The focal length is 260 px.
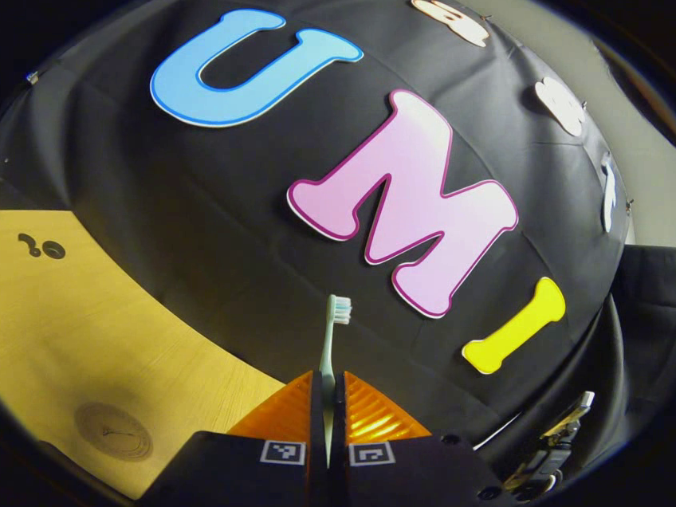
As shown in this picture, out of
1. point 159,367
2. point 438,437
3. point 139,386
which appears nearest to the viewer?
point 438,437

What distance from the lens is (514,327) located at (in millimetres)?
463

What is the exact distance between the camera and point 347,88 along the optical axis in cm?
32.7

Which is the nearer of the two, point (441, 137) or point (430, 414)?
point (441, 137)

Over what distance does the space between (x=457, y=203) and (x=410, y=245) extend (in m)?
0.119

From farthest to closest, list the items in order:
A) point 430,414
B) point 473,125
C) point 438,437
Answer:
point 430,414
point 473,125
point 438,437

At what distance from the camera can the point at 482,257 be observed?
1.385 ft

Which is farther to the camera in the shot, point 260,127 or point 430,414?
point 430,414

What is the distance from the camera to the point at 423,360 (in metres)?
0.463

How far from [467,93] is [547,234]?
37.8 cm

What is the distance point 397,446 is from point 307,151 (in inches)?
14.74

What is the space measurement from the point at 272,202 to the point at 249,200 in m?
0.035

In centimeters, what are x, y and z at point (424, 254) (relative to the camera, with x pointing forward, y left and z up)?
(40.6, -14.3, -0.1)

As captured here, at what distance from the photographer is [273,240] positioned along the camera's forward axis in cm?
37.5

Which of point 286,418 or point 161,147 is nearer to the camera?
point 286,418

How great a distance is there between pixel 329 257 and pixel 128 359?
36.1cm

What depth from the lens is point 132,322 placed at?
31.4 cm

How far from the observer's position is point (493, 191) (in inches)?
15.57

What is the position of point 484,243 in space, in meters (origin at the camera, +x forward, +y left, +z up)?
(0.415, -0.269, 0.023)

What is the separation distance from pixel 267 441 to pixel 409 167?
0.401 metres

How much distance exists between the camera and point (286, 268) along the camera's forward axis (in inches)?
15.32

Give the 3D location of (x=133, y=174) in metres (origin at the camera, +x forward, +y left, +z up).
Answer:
(0.323, 0.359, 0.163)

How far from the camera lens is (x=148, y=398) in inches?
8.26
